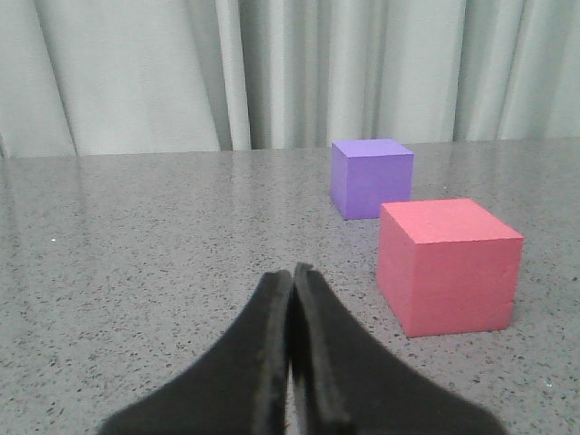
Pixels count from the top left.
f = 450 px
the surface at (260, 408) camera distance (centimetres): 6.2
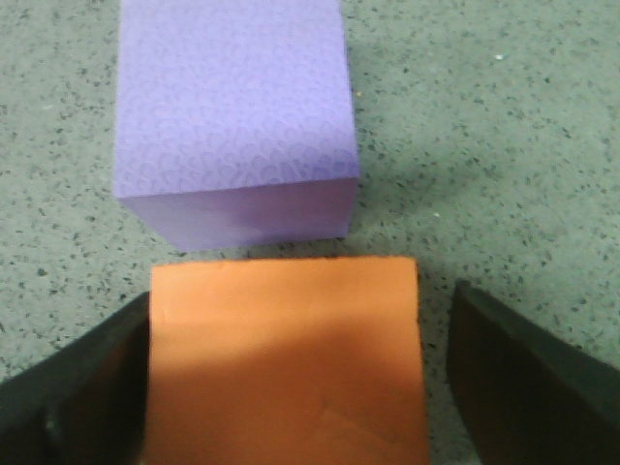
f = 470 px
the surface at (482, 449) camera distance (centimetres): 9.5
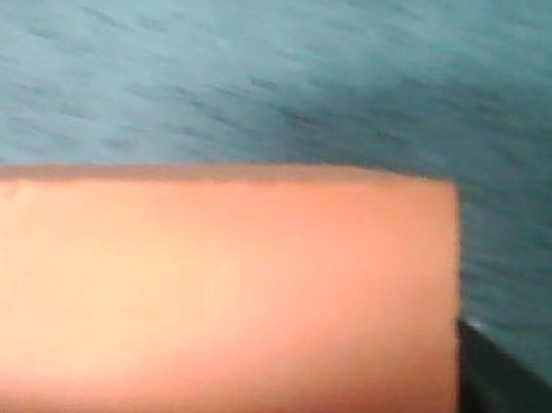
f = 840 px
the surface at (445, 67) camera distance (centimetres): 21.8
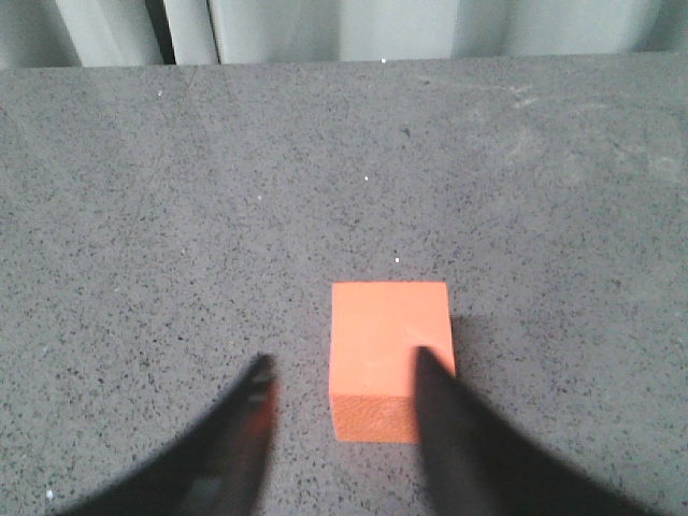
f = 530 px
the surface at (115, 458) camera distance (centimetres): 28.5
